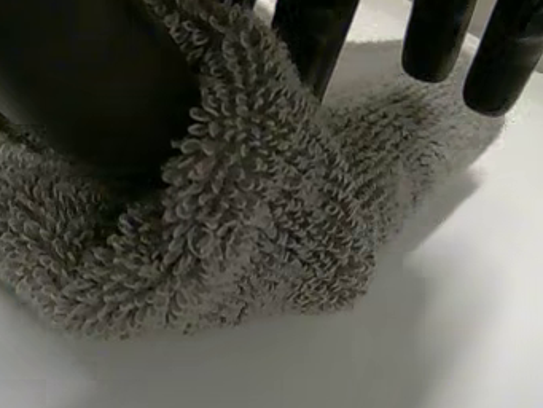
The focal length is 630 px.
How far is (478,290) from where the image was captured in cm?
34.7

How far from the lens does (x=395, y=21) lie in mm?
594

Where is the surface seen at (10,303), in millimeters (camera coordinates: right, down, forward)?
(-110, 42, 256)

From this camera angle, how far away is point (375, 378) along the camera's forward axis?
11.19 inches

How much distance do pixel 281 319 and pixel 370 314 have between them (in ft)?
0.160

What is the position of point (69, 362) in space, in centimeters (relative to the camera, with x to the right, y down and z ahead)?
(-8.1, 6.4, 24.5)

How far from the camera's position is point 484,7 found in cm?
64.2

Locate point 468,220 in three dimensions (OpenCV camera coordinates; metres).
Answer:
(0.121, 0.011, 0.391)

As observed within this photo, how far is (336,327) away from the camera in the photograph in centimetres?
29.9

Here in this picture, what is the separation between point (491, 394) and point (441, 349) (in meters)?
0.030

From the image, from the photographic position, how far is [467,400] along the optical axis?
289 mm

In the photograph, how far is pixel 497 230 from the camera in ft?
1.288

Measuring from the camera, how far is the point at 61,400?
0.233 m

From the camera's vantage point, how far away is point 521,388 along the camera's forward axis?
0.304m
